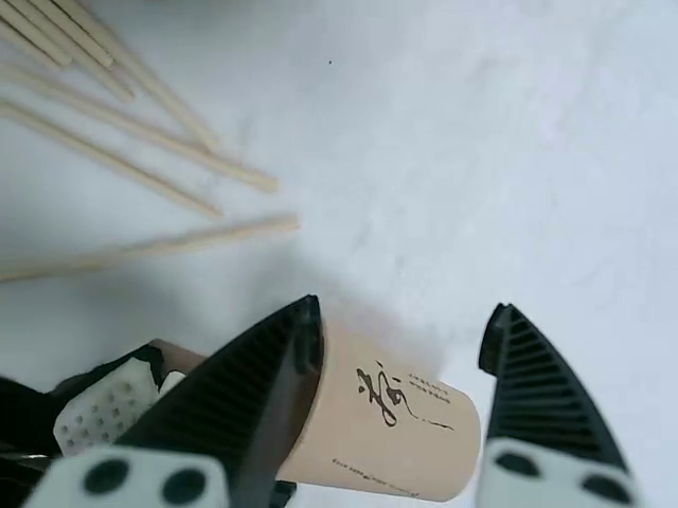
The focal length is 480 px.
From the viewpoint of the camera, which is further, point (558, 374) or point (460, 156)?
point (460, 156)

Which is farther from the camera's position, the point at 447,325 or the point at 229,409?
the point at 447,325

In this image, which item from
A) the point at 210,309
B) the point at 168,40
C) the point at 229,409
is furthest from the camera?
the point at 210,309

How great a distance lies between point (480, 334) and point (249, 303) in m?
0.117

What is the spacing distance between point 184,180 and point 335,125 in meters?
0.070

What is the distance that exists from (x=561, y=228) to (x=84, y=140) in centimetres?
21.5

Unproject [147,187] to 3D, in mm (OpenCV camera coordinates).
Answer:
(-87, -29, 209)

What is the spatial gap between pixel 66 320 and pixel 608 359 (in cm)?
27.4

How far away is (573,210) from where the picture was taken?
0.725 ft

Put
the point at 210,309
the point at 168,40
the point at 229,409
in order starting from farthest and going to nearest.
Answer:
1. the point at 210,309
2. the point at 168,40
3. the point at 229,409

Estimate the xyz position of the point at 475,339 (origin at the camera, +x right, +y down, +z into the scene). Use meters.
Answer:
(0.065, 0.043, 0.244)

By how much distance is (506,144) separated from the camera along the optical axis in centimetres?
20.9

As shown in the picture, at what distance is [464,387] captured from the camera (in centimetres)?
25.5

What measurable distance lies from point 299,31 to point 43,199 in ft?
0.433

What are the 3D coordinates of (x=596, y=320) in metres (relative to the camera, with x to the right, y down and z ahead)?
(0.126, 0.033, 0.242)

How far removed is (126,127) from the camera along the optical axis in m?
0.200

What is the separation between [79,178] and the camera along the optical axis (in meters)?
0.207

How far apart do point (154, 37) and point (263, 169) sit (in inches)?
2.57

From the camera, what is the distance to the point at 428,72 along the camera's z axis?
0.197 meters

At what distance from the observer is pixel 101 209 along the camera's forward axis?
8.33 inches

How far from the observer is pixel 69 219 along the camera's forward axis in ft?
0.699

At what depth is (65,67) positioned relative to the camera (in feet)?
0.623

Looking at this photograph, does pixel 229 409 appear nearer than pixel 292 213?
Yes
